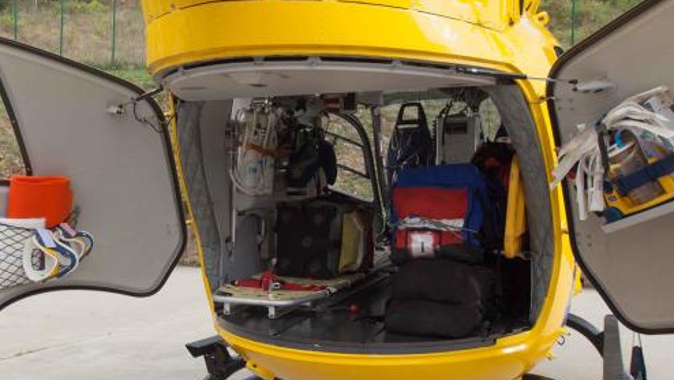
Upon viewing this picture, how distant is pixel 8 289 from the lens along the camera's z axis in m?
4.00

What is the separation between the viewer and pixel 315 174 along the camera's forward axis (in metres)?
4.84

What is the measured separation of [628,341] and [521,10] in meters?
5.11

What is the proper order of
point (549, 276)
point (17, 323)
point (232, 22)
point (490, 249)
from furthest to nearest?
point (17, 323)
point (490, 249)
point (549, 276)
point (232, 22)

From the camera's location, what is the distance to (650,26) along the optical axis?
3339 millimetres

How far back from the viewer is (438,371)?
11.6 feet

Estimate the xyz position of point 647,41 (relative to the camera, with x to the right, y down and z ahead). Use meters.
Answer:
(1.16, -0.57, 3.37)

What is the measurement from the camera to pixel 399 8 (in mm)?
3148

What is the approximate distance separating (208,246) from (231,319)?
0.40 metres

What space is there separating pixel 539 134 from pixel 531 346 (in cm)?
89

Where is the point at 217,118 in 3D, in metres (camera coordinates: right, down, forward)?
(-0.65, -0.39, 4.42)

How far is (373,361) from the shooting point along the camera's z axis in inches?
136

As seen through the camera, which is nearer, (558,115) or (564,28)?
(558,115)

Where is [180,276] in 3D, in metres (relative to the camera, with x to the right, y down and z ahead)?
(-2.10, 1.15, 10.88)

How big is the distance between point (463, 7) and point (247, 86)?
3.04ft

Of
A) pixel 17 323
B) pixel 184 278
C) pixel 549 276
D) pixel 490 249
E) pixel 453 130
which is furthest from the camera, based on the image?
pixel 184 278

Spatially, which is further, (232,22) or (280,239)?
(280,239)

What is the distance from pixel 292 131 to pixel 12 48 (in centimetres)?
161

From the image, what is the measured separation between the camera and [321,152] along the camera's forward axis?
4.86m

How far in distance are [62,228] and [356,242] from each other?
65.2 inches

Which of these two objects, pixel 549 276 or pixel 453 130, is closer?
pixel 549 276

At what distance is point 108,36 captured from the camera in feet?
67.5

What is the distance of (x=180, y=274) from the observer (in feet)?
36.4
